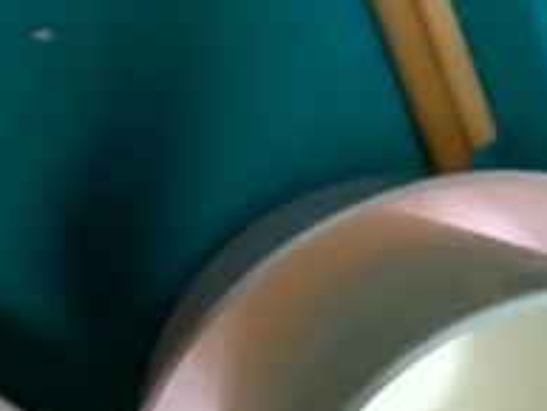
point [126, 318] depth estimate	0.18 meters
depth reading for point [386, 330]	0.12 meters
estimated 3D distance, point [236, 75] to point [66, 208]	0.04 meters
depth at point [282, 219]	0.18 meters
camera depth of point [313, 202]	0.18 meters
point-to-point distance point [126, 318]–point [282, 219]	0.04 meters
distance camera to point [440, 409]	0.19 meters
